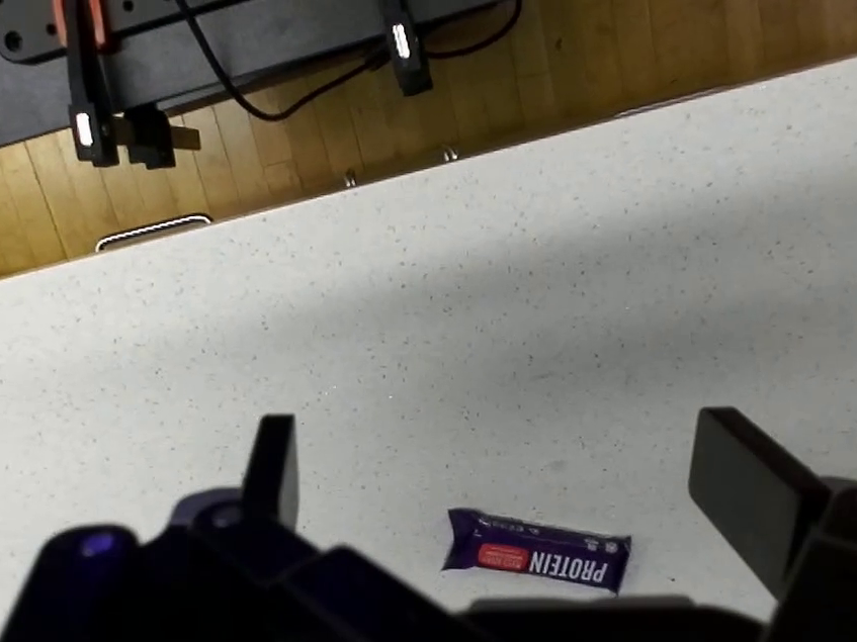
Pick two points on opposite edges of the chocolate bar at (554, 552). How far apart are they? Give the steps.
True size ≈ 13.2 cm
Edge pixels: (454, 538), (626, 562)
Apparent size = √((626 − 454)² + (562 − 538)²) = 174 px
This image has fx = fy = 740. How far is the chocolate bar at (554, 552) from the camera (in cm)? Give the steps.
Distance = focal length × true size ÷ apparent size = 740 × 13.2 ÷ 174 = 56.1 cm
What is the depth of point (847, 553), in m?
0.093
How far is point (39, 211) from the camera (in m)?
1.377
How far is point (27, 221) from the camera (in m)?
1.383
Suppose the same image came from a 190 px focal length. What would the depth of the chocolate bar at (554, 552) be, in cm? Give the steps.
Distance = focal length × true size ÷ apparent size = 190 × 13.2 ÷ 174 = 14.4 cm
